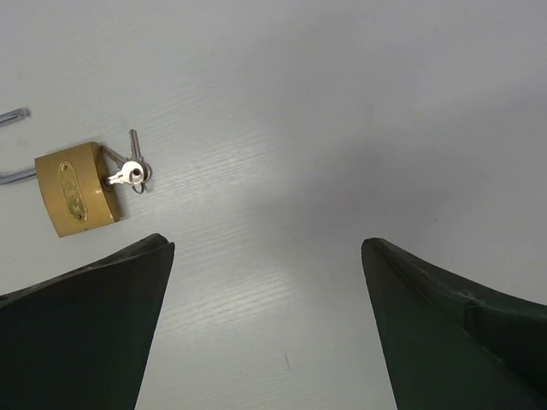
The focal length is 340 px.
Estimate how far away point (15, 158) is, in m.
0.282
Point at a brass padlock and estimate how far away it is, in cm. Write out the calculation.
Pixel: (71, 174)
Edges: (65, 150), (88, 229)
Span in the image = sqrt((88 - 65)^2 + (229 - 150)^2) = 82 px
Real span: about 6.6 cm
Depth = focal length * real span / span in the image = 340 * 6.6 / 82 = 27.4 cm
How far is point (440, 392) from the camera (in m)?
0.083
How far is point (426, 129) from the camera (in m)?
0.264
